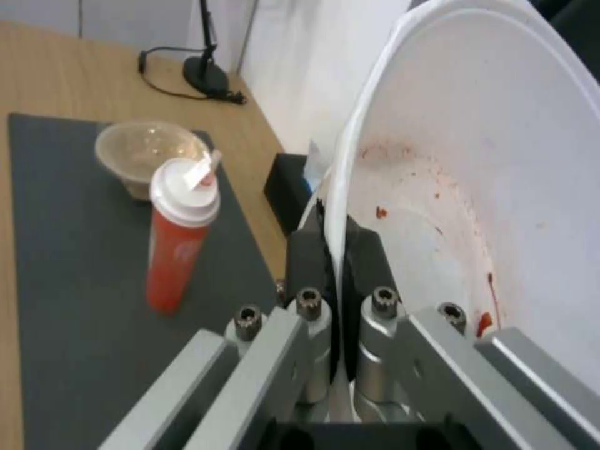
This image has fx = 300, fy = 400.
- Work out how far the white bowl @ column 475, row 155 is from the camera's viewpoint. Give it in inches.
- 8.0 in
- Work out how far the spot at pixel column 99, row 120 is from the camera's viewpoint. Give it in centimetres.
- 65.3 cm
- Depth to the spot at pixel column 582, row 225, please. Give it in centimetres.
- 18.6 cm
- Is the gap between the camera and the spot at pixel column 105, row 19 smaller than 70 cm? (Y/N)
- N
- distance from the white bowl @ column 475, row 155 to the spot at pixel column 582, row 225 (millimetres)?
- 69 mm
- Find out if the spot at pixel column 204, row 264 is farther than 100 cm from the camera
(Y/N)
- N
